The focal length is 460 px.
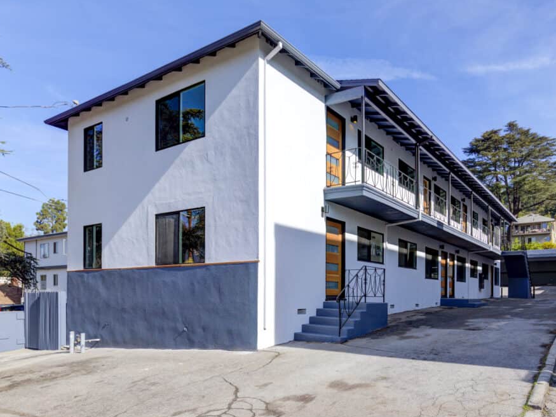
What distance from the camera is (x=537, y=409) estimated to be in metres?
4.99

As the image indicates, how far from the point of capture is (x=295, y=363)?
8.16m

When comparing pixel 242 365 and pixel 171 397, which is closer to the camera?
pixel 171 397

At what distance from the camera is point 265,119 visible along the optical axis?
10.3 m

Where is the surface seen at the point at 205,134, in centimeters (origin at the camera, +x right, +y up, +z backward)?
(-178, 181, -1133)

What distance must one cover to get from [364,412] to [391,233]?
36.1 ft

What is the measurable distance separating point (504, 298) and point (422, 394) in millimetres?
23747

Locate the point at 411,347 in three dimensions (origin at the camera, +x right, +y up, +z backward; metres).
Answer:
(2.58, -2.69, -8.91)

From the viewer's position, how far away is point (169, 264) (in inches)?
464

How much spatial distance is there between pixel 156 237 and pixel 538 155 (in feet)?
140

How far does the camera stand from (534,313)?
14305 mm

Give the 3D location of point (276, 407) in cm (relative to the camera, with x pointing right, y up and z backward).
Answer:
(-2, -252, -580)

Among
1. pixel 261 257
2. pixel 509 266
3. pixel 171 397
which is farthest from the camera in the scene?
pixel 509 266

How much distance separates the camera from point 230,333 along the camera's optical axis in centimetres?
1007

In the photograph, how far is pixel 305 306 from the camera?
1106 centimetres

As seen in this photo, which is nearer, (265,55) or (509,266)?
(265,55)

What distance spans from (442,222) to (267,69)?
10061mm

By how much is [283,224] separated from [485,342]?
4782 millimetres

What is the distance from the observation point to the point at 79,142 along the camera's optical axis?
1535 centimetres

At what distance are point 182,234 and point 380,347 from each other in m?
5.53

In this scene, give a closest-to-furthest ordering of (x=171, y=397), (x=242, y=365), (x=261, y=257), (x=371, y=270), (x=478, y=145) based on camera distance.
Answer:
(x=171, y=397), (x=242, y=365), (x=261, y=257), (x=371, y=270), (x=478, y=145)

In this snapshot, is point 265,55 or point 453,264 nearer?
point 265,55

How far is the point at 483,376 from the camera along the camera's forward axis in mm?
6419
